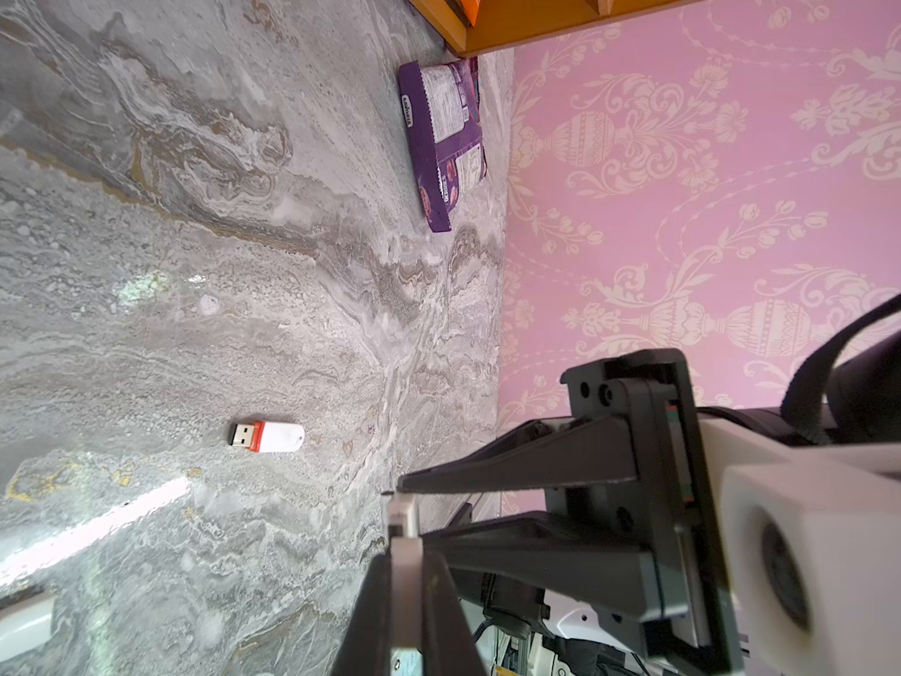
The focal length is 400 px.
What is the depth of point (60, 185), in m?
0.150
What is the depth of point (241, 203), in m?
0.220
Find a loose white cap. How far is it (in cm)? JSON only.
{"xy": [11, 626], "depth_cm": 14.3}
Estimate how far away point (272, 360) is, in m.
0.250
